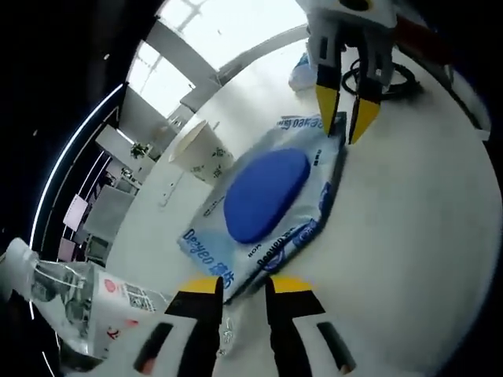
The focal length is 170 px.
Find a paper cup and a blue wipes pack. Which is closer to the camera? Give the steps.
Paper cup: at (200, 152), depth: about 18.4 cm
Blue wipes pack: at (269, 203), depth: about 14.8 cm
Compare the depths: 14.8 < 18.4
Closer to the camera: blue wipes pack
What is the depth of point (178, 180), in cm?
38.7
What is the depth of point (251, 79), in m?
0.607
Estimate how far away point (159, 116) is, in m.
3.718
